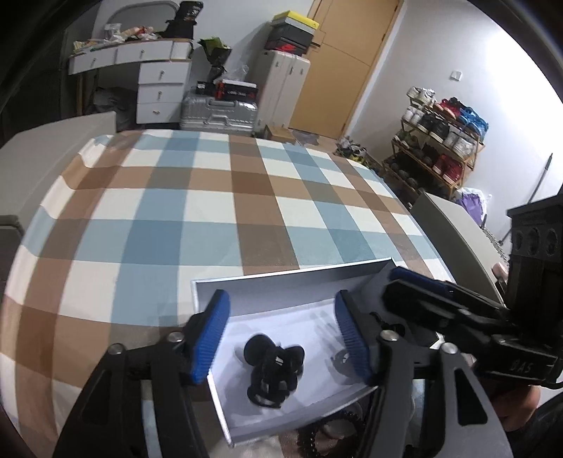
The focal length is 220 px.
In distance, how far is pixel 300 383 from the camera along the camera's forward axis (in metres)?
0.148

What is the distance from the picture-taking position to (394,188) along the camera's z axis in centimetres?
151.2

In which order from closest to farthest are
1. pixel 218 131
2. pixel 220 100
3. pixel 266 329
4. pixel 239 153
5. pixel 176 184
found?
pixel 266 329, pixel 176 184, pixel 239 153, pixel 220 100, pixel 218 131

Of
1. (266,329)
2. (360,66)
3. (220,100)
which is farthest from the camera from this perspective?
(360,66)

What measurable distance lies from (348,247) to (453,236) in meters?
0.330

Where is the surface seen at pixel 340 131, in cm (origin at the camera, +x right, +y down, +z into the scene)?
(67.6, -126.5, 222.3)

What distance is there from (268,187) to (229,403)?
0.289m

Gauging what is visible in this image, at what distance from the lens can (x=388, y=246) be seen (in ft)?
1.063

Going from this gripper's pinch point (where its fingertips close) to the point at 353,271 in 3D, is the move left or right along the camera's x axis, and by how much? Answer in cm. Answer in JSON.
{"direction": "right", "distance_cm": 6.4}

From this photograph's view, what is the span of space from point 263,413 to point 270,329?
0.244 feet

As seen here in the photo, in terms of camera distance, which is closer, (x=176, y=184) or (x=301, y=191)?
(x=176, y=184)

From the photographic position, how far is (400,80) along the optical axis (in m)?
1.457

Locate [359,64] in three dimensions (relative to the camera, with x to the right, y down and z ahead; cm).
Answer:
(79.8, -182.7, 158.2)

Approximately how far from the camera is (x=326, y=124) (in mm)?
2114

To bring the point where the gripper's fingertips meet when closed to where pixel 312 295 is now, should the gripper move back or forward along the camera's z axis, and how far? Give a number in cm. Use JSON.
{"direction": "forward", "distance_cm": 6.2}

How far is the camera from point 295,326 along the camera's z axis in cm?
18.6

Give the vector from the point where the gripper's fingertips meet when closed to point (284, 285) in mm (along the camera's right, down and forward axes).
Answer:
(2, -2, 27)

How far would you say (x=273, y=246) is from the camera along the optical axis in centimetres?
24.9

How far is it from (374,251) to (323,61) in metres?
2.140

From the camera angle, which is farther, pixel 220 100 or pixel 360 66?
pixel 360 66

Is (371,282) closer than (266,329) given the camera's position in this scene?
No

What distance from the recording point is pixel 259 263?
226 millimetres

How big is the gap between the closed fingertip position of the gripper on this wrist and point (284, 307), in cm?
6.7

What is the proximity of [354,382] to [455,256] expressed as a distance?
0.417 metres

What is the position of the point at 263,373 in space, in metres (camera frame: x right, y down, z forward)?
(-0.012, 0.083, 0.118)

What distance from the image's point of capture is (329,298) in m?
0.217

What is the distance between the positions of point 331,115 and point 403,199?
4.144 feet
